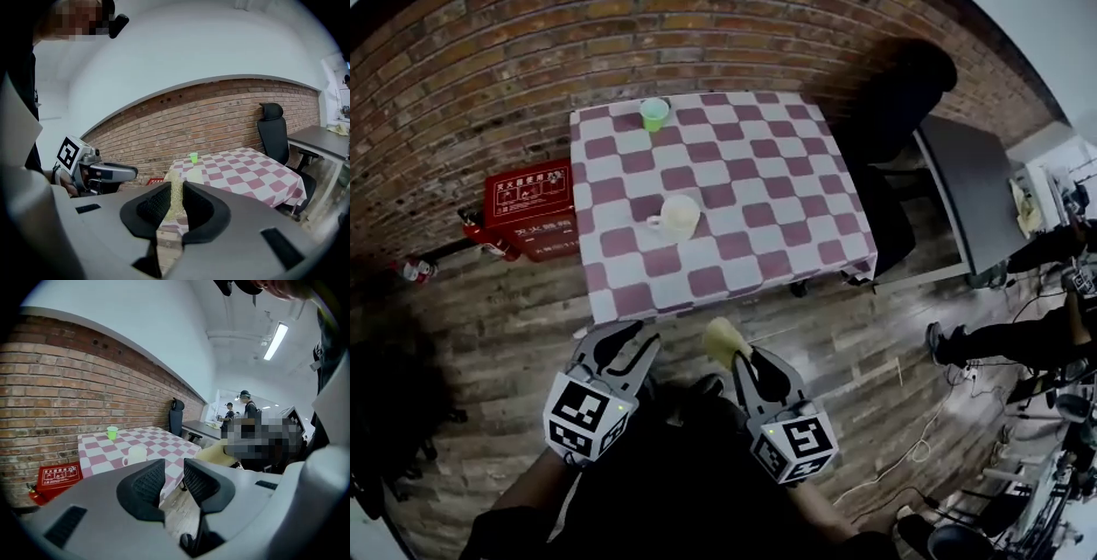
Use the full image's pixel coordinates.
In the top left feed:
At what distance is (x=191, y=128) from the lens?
811 mm

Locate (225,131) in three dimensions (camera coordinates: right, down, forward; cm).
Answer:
(49.1, -8.9, 75.3)

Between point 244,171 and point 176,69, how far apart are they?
93.3 cm

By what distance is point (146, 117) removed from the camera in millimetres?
877

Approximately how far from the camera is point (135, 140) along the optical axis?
96.3 cm

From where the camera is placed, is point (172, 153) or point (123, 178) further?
point (172, 153)

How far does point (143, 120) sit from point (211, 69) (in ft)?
2.781

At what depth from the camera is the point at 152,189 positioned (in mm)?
86

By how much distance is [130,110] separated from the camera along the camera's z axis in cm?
89.9

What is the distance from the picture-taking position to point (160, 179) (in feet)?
3.135

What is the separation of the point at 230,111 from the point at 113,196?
94.2 cm

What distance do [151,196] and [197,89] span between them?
2.925 ft

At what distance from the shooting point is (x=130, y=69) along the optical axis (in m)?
0.652

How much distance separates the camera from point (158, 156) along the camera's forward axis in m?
0.941

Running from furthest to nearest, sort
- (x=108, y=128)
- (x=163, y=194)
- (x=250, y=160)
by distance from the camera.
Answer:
(x=108, y=128)
(x=250, y=160)
(x=163, y=194)

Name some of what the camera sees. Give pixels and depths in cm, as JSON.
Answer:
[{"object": "white mug", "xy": [193, 175], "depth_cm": 41.8}]

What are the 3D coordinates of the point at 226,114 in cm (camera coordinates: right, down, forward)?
(48.7, -26.4, 71.9)

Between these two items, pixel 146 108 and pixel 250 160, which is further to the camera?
pixel 146 108
